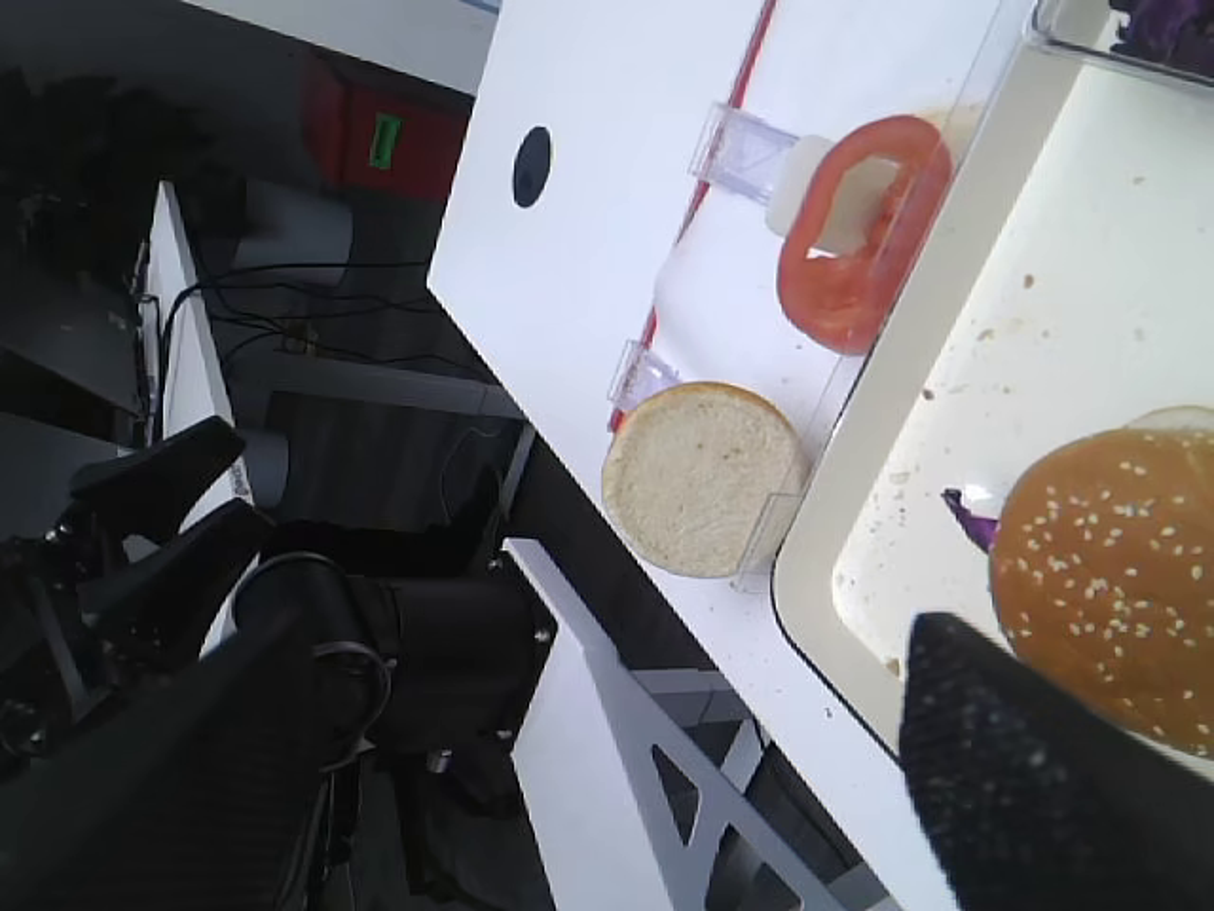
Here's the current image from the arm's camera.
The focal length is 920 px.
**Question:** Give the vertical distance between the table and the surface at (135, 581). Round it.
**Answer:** It's 0.24 m up.

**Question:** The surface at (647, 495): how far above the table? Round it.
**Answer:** Its height is 0.07 m.

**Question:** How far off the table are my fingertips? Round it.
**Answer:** The drop is 0.22 m.

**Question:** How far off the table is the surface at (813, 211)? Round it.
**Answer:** It's 0.05 m up.

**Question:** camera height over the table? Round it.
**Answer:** It's 0.29 m up.

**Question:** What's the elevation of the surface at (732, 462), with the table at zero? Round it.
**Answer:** Its height is 0.04 m.

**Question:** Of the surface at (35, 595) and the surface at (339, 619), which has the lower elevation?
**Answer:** The surface at (339, 619) is lower.

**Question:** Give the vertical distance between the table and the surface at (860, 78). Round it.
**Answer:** Its height is 0.00 m.

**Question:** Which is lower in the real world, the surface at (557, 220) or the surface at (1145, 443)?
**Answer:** It's the surface at (557, 220).

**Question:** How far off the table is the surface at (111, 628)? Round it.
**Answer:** It's 0.25 m up.

